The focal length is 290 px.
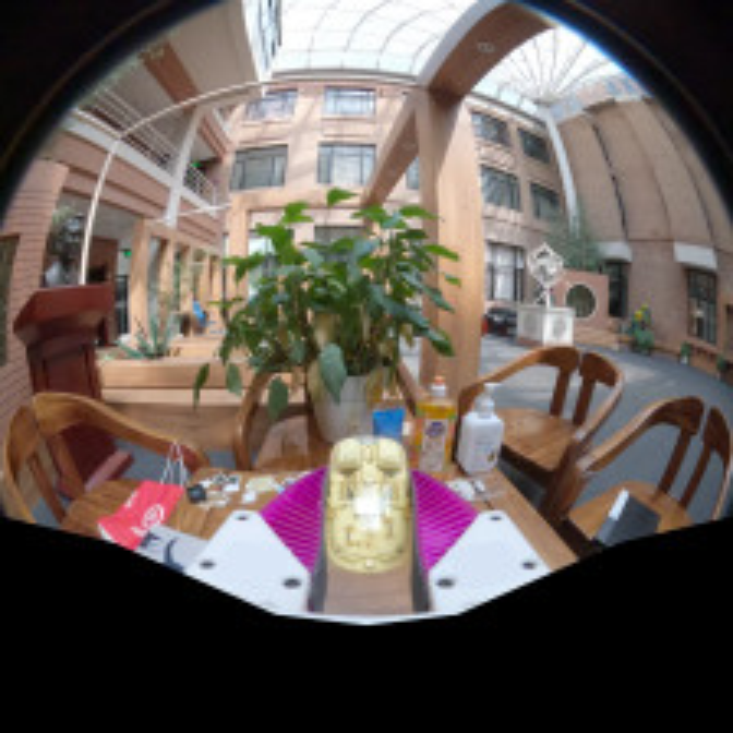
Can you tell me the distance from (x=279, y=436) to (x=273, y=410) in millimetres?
262

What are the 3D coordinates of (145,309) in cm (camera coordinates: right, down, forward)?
(-406.7, -103.4, 399.4)

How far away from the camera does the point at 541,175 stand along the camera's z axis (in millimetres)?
5929

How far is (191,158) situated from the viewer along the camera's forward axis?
5065 mm

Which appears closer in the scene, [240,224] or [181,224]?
[240,224]

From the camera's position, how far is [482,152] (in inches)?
223.73

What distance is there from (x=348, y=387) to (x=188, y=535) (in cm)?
67.0

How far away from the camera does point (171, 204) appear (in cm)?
451.6

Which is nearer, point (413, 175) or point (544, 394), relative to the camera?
point (544, 394)

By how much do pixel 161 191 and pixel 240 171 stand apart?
7.615 feet

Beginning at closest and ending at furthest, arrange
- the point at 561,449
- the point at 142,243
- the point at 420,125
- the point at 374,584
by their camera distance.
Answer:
the point at 374,584, the point at 561,449, the point at 420,125, the point at 142,243

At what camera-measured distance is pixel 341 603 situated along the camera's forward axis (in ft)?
0.88

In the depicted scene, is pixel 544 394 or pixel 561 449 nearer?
pixel 561 449

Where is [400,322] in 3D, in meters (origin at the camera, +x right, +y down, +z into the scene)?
(0.100, -0.127, 0.831)

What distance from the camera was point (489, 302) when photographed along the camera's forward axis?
6.96m

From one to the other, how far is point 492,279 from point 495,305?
70.5cm

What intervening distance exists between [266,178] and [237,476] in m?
7.53

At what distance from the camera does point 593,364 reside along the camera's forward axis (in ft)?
3.42

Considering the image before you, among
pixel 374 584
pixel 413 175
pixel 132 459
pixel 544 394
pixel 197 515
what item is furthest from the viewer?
pixel 413 175

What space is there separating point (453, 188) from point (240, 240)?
3773 millimetres

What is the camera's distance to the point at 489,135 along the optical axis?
552.9cm

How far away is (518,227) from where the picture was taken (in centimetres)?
638.0

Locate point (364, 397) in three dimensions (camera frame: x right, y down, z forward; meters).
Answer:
(-0.007, 0.106, 0.948)
